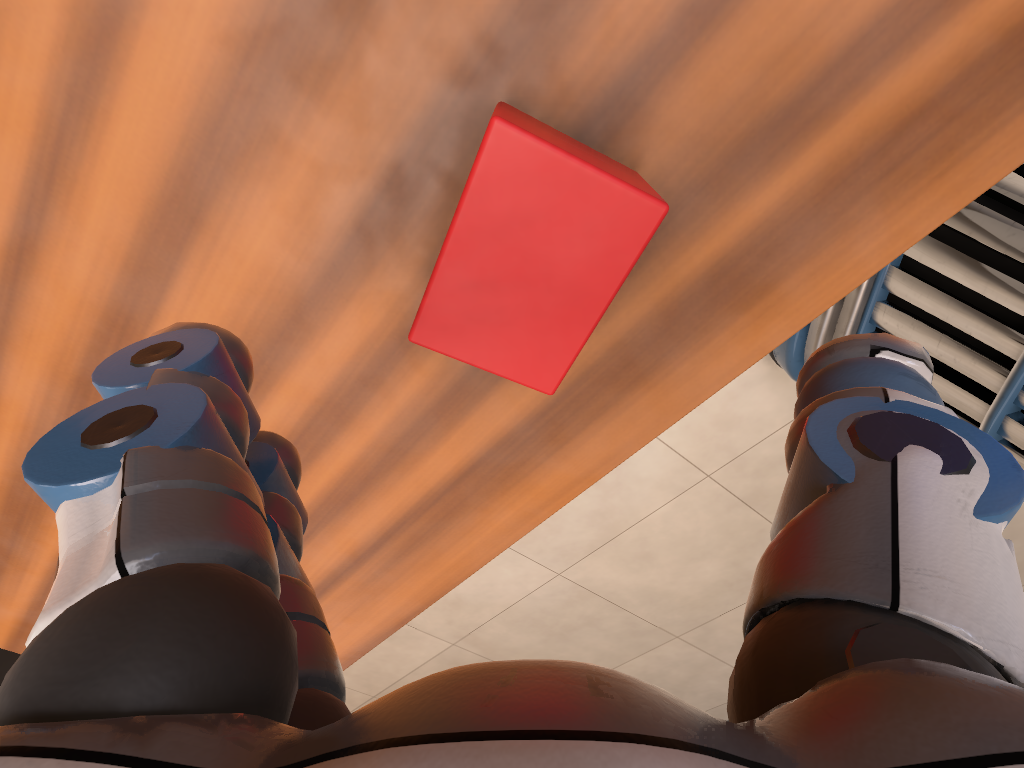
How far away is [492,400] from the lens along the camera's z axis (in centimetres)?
25.1

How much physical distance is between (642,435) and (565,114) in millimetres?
163

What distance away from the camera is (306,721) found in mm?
65

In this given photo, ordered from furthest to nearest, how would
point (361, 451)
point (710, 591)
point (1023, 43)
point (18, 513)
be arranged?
point (710, 591) → point (18, 513) → point (361, 451) → point (1023, 43)

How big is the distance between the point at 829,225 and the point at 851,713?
0.211 m

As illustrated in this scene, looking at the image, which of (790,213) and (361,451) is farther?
(361,451)

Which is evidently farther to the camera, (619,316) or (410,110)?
(619,316)

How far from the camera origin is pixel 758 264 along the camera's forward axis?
207 millimetres

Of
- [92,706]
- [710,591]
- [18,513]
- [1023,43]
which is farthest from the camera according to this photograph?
[710,591]

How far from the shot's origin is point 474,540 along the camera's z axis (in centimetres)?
31.7

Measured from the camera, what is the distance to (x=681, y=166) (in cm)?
18.6

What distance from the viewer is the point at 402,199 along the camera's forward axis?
0.194 metres

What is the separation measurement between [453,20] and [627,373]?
0.161m

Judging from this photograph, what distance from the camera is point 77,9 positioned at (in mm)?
161

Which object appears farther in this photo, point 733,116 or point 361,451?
point 361,451

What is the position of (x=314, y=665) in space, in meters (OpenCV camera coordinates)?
(-0.030, 0.043, 0.074)

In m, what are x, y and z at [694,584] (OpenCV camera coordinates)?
(0.613, 0.673, 1.611)

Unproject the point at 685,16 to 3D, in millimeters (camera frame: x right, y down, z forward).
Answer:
(58, -122, 159)

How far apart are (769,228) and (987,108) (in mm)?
78

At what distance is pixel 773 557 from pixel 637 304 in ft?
0.544

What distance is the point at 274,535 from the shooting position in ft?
0.295

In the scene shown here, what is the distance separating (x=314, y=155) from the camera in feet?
0.608

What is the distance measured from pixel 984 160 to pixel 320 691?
10.65 inches
